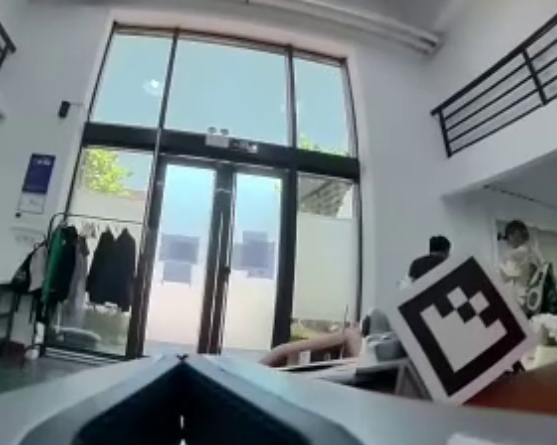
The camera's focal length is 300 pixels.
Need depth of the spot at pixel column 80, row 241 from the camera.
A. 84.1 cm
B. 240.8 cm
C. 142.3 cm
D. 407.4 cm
B
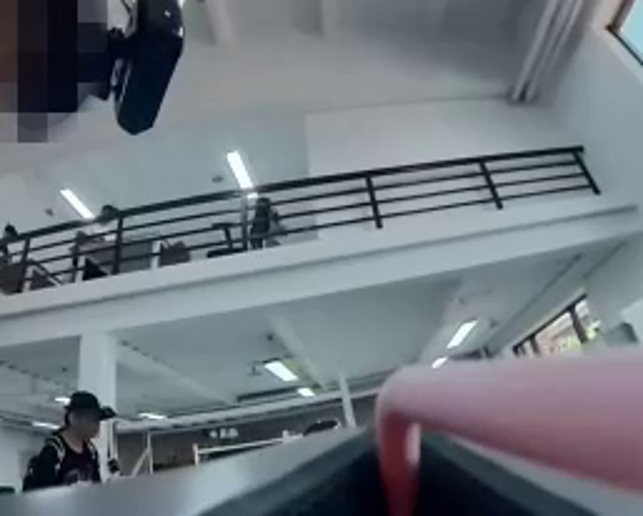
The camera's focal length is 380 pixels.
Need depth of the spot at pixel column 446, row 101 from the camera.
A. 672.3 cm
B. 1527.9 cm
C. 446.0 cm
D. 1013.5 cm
C
